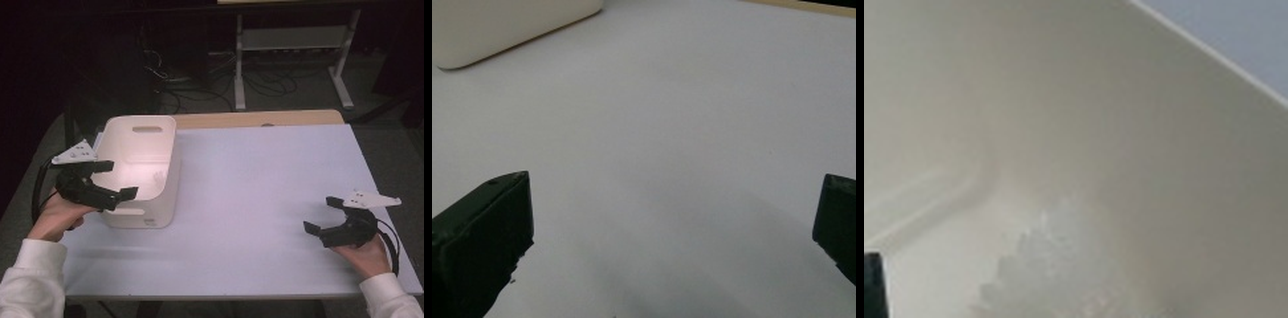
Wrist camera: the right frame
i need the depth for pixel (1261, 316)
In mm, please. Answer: The camera is 221 mm from pixel (1261, 316).
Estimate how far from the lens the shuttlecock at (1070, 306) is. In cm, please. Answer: About 26.9 cm from the camera.
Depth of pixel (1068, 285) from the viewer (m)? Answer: About 0.263 m.
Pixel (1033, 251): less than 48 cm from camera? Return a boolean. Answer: True
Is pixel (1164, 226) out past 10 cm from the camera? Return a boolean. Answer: True
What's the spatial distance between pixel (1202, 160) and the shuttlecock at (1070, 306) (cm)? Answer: 9.6 cm or so.
